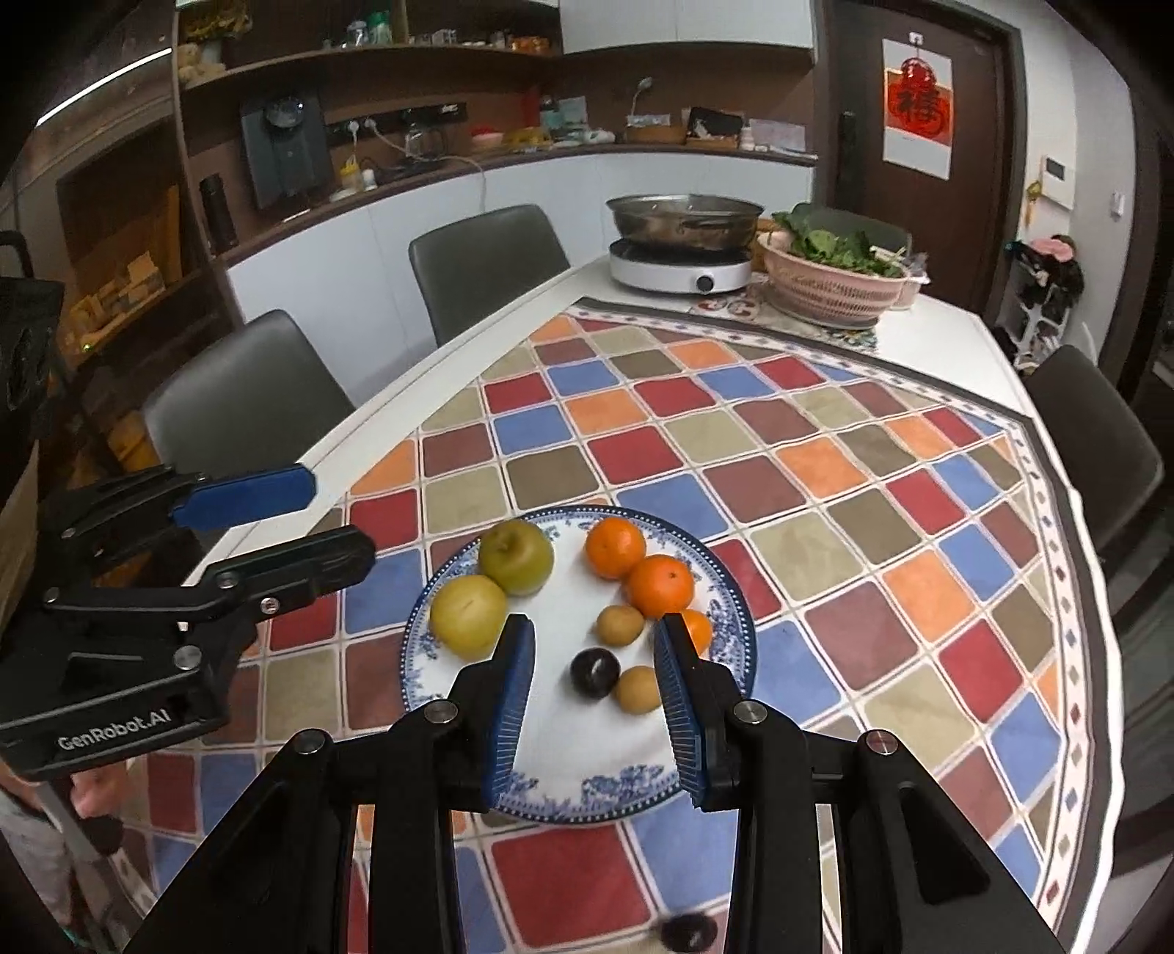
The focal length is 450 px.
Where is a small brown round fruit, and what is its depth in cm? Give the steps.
Pixel: (617, 627)
Edges: (595, 625), (643, 625)
Size in pixels = 643 - 595 = 48 px
True size ≈ 2.8 cm
Depth = focal length × true size / size in pixels = 450 × 2.8 / 48 = 26.2 cm
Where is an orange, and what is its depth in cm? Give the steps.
Pixel: (613, 548)
Edges: (593, 567), (635, 525)
Size in pixels = √((635 - 593)² + (567 - 525)²) = 59 px
True size ≈ 3.8 cm
Depth = focal length × true size / size in pixels = 450 × 3.8 / 59 = 29.0 cm
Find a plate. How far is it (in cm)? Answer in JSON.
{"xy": [588, 759], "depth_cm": 21.7}
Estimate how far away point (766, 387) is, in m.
0.460
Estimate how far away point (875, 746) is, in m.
0.061
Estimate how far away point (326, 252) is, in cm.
76.8
